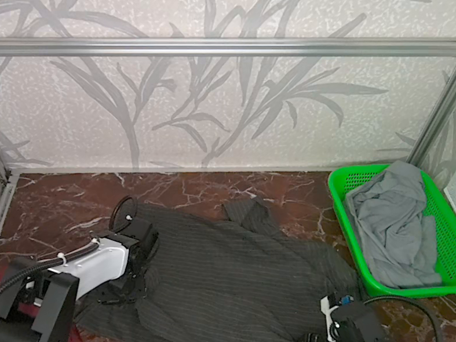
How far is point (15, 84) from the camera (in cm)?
106.7
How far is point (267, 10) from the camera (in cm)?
93.4
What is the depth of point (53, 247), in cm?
108.3
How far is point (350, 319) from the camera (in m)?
0.671
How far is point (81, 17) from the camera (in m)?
0.940
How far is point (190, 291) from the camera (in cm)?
98.8
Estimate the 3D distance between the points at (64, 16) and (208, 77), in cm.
35.9
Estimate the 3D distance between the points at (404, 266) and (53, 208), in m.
0.901
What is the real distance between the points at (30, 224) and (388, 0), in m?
1.003
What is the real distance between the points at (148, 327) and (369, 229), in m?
0.596
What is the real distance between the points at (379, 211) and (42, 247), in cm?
87.3
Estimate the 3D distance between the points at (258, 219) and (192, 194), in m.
0.200
